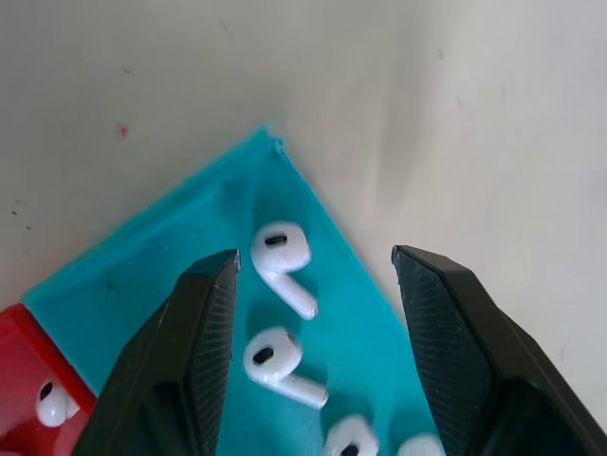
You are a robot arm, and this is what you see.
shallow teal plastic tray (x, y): (180, 247)
